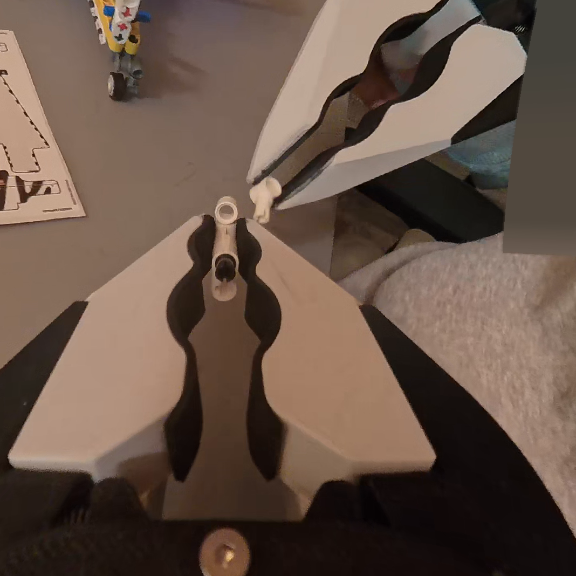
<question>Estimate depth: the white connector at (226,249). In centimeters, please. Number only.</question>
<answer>12.8</answer>
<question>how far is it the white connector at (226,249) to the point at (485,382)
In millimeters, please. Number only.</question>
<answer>137</answer>
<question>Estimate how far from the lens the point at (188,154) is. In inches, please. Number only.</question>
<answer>9.5</answer>
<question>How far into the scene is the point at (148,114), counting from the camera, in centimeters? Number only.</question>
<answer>24.4</answer>
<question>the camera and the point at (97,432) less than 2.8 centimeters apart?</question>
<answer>nope</answer>
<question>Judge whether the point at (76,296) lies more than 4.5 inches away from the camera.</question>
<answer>yep</answer>
